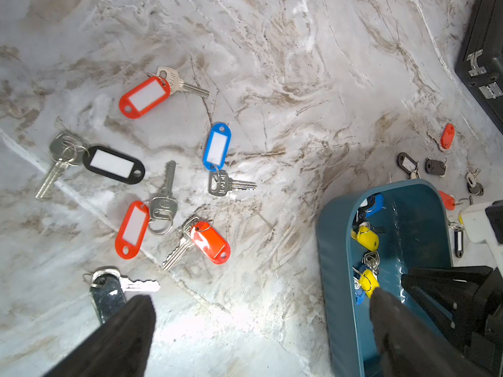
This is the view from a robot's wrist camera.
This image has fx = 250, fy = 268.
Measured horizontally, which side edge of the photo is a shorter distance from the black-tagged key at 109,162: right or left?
Left

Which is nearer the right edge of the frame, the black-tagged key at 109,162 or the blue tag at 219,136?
The blue tag

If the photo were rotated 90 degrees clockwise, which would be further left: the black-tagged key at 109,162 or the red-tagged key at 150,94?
The black-tagged key

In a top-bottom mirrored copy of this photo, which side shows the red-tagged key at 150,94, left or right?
Left

